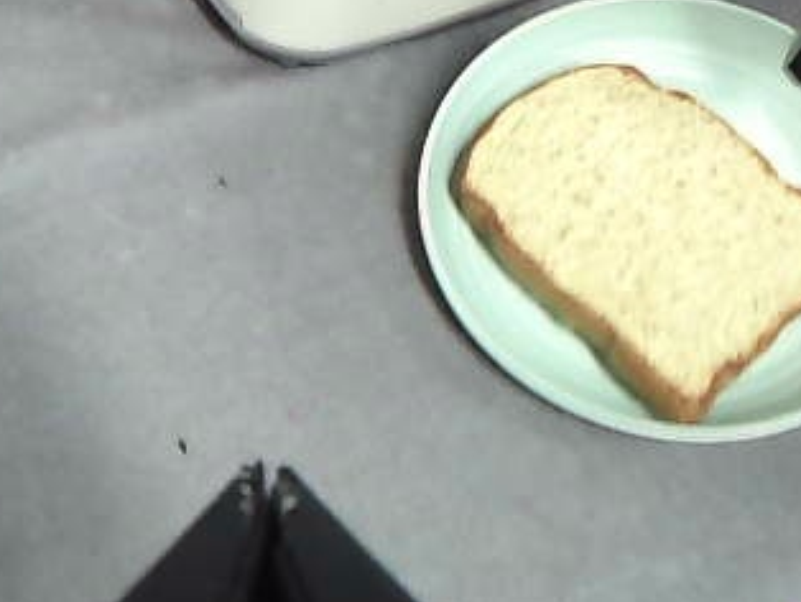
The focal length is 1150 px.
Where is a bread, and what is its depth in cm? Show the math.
Position in the image: (608, 187)
Opposite edges: (527, 94), (776, 335)
Span in the image = √((776 - 527)² + (335 - 94)²) = 347 px
True span ≈ 14.2 cm
Depth = focal length · true span / span in the image = 1150 · 14.2 / 347 = 47.1 cm
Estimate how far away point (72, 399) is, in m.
0.435
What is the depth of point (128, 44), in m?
0.526
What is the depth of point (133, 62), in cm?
52.1
